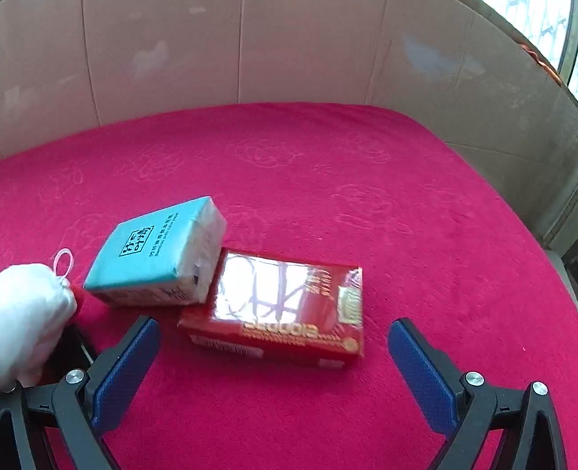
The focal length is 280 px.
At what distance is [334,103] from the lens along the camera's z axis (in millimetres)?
372

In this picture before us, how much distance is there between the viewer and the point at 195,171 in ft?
0.74

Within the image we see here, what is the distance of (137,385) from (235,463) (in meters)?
0.06

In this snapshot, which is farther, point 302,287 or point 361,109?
point 361,109

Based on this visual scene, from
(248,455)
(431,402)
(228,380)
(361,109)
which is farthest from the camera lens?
(361,109)

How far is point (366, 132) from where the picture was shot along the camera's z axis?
314 millimetres

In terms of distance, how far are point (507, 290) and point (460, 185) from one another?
136 mm

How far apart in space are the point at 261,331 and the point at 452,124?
557 mm

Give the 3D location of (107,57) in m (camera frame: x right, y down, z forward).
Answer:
(-0.216, -0.220, 0.227)

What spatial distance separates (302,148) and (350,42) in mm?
198

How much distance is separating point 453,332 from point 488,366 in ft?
0.12

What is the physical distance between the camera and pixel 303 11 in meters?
0.26

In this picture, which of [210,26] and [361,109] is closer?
[210,26]

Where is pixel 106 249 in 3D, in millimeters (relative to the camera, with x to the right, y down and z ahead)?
(-99, 7, 125)

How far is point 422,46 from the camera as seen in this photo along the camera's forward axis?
32.4 centimetres

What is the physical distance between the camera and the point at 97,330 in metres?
0.12

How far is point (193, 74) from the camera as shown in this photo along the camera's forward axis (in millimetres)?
287

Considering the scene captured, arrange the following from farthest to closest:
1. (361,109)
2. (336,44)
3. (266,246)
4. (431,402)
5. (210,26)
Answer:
(361,109) → (336,44) → (210,26) → (266,246) → (431,402)

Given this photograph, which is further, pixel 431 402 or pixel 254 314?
pixel 254 314

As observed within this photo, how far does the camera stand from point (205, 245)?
118 mm

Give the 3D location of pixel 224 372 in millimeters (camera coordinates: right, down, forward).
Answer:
(-30, 66, 118)

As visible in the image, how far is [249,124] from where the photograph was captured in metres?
0.30

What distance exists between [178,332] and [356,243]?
0.13 meters
